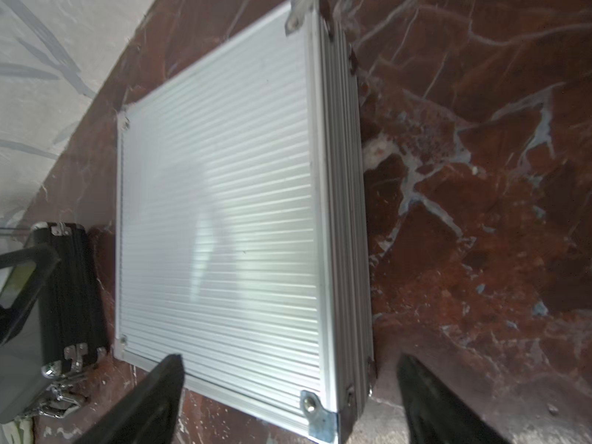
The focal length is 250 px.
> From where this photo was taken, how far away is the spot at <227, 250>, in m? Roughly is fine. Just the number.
0.15
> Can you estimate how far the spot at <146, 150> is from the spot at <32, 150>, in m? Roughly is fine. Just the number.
0.53
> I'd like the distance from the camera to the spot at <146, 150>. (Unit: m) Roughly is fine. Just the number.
0.20
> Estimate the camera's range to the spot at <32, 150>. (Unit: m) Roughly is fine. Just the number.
0.50
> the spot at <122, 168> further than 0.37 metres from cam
no
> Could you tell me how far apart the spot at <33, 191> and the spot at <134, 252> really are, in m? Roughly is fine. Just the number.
0.66
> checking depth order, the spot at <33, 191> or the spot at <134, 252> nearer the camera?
spot at <134, 252>
